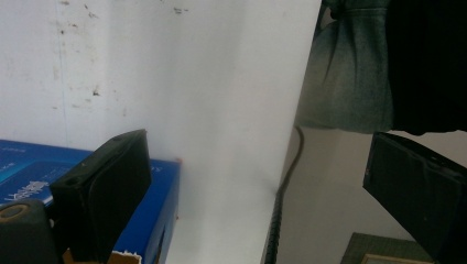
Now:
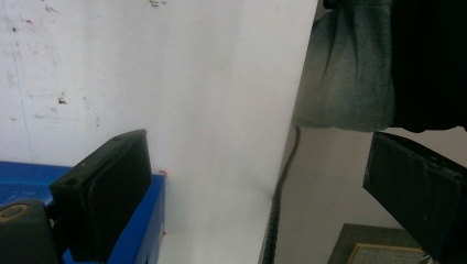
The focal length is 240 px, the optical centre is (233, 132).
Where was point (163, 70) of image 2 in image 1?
[183, 68]
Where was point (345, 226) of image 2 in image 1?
[354, 235]
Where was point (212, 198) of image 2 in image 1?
[221, 185]
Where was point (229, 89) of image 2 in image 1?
[239, 85]
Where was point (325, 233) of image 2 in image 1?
[332, 243]
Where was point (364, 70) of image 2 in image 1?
[362, 74]
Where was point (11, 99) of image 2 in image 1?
[55, 91]
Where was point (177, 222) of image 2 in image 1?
[189, 207]
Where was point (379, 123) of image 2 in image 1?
[379, 125]
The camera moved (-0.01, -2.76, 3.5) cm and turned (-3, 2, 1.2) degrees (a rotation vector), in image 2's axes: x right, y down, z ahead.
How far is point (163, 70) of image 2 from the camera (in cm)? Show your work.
Match in image 1: (183, 68)
Lens distortion: small
With the camera's turn undone = (183, 68) rotated by (3, -2, -1.2) degrees = (172, 55)
Disparity in y = 55 - 70 = -15 px
Pixels from centre = 55 - 132 = -77 px
Depth = (focal length * move down - pixels from centre * move ahead) / disparity = (240 * (-2.76) - (-77) * 3.5) / (-15) = (-662.4 - (-269.5)) / (-15) = -392.9 / (-15) = 26.2 cm
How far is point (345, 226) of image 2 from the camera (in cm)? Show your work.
Match in image 1: (354, 235)
Lens distortion: small
With the camera's turn undone = (354, 235) rotated by (3, -2, -1.2) degrees = (343, 217)
Disparity in y = 217 - 226 = -9 px, too small to triangulate
Estimated depth ~ 119.0 cm
